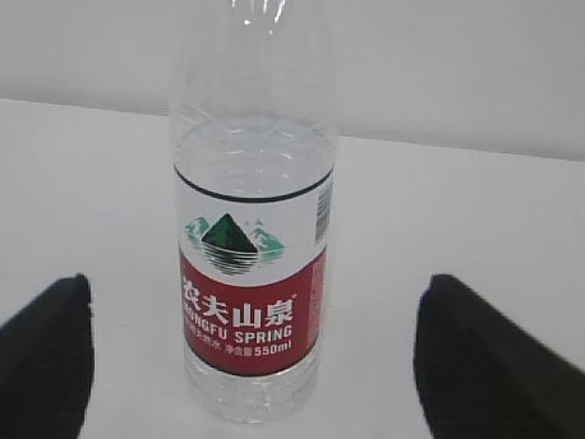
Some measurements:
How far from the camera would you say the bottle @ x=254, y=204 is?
The depth is 21.8 cm.

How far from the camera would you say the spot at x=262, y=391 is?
The depth is 27.8 cm.

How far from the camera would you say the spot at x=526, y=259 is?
The depth is 39.4 cm.

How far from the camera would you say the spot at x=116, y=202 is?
The depth is 42.2 cm.

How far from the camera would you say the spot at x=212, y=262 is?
The depth is 23.6 cm.

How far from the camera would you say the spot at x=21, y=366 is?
The depth is 8.5 cm.

